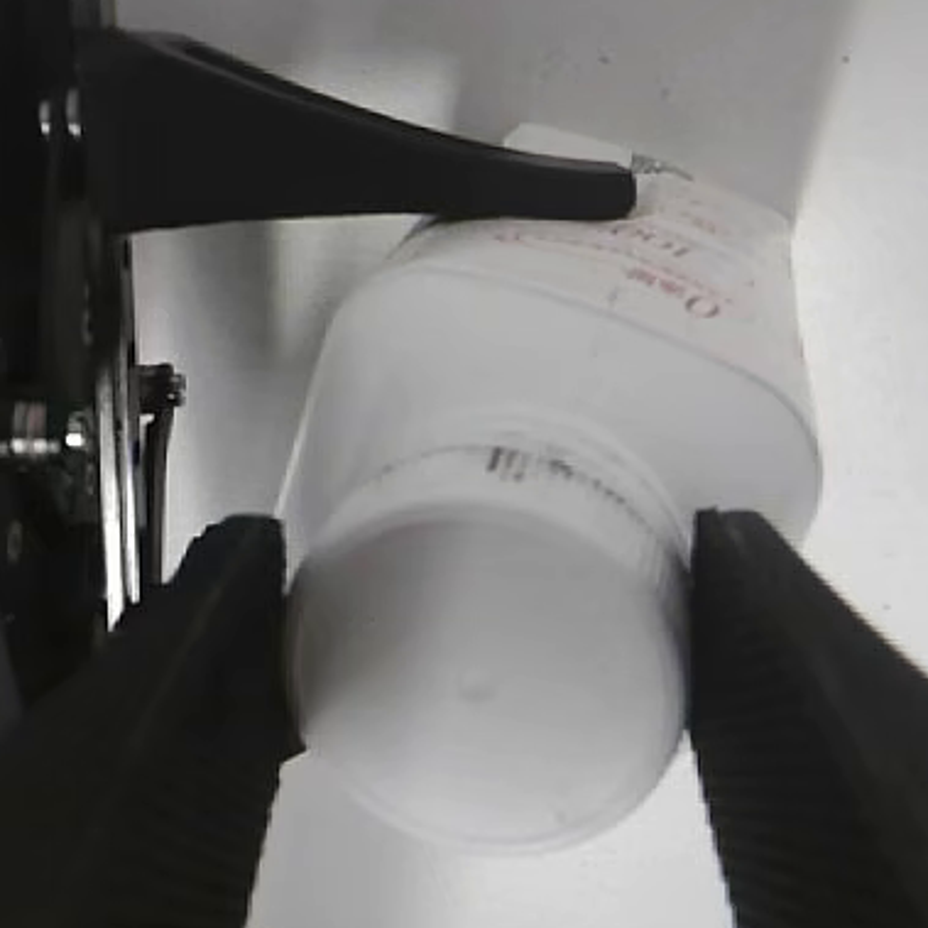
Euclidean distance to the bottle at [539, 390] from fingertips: 22mm.
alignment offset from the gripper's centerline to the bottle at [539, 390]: 5mm right; 21mm up.
